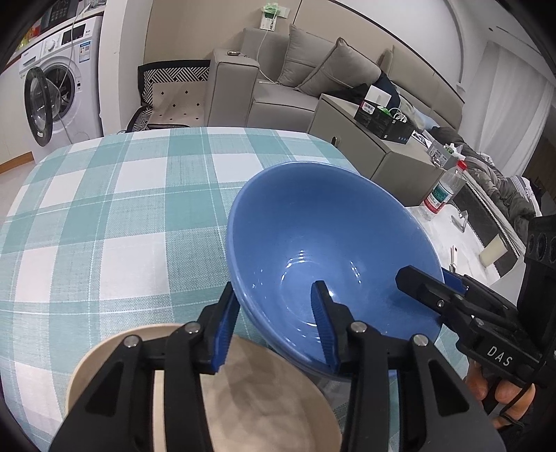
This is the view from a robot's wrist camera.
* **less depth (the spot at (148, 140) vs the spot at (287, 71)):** the spot at (148, 140)
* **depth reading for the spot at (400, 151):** 496 millimetres
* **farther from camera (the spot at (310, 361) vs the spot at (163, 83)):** the spot at (163, 83)
